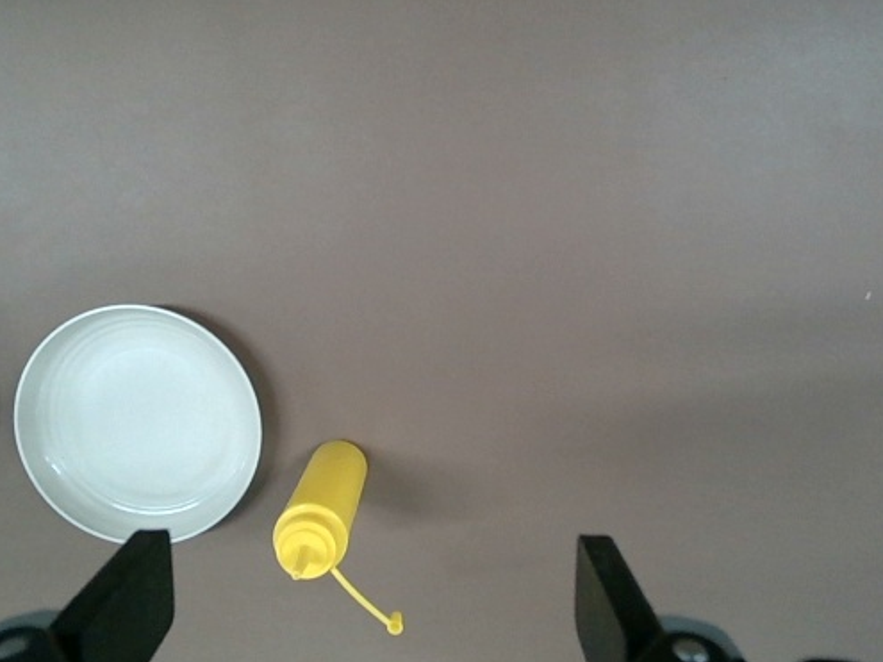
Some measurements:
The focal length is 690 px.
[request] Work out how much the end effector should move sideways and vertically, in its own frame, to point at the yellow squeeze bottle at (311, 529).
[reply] 57 mm to the left and 111 mm down
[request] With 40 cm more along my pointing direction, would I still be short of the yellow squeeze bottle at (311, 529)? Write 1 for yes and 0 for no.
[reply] 0
